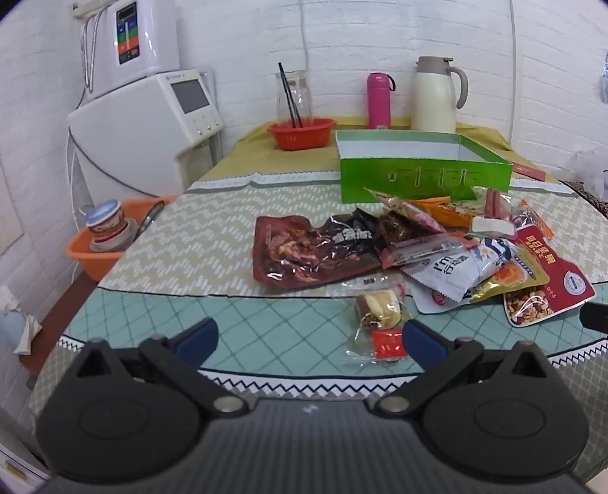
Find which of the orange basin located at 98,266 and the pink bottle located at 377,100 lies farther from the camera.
Probably the pink bottle.

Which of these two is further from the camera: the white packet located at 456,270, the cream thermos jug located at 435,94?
It would be the cream thermos jug.

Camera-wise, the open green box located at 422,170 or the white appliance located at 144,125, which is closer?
Looks like the open green box.

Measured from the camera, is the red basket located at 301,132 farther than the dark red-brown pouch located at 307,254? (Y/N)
Y.

